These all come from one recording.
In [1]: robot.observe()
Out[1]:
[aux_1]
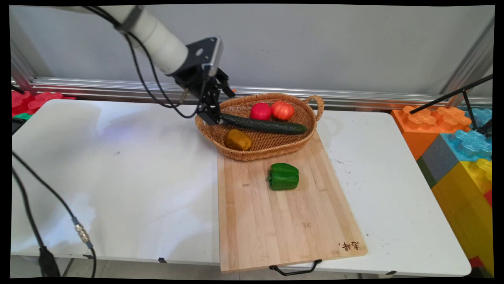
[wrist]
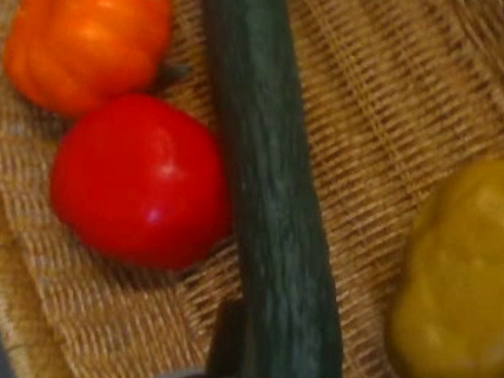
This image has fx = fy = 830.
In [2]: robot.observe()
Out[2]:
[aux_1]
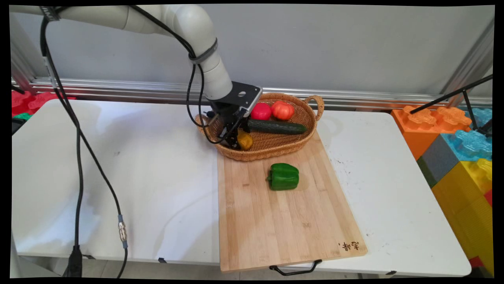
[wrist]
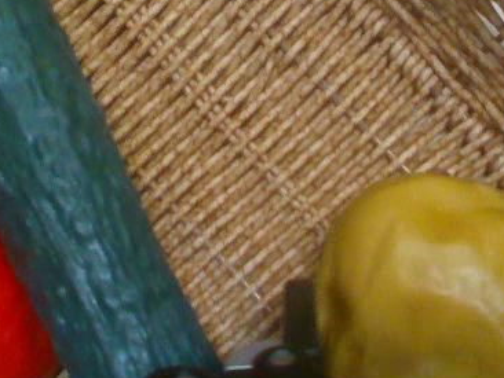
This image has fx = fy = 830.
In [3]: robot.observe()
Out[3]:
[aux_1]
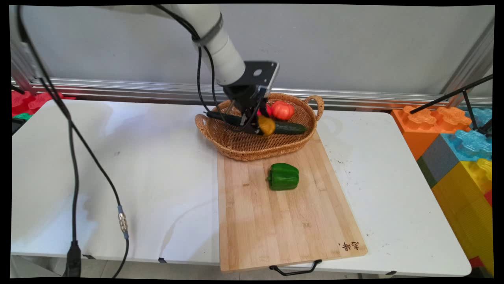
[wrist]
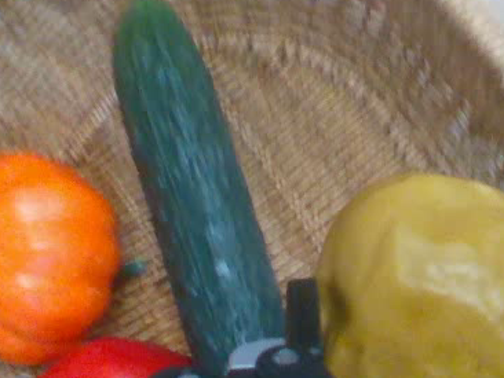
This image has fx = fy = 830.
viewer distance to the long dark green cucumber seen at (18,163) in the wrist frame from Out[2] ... 0.21 m
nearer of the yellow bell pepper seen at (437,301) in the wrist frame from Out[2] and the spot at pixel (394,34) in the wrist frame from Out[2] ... the yellow bell pepper seen at (437,301) in the wrist frame from Out[2]
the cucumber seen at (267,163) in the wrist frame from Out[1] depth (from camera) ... 0.33 m
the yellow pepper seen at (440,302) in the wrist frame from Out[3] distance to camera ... 0.15 m
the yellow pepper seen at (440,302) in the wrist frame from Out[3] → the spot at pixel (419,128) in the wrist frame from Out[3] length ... 0.16 m
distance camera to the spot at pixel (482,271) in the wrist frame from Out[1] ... 0.28 m
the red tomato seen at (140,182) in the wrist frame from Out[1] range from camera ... 0.33 m
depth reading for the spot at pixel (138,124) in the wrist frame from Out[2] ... 0.25 m
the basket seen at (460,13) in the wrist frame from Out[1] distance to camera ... 0.35 m
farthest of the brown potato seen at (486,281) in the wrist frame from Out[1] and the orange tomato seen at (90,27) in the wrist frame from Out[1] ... the orange tomato
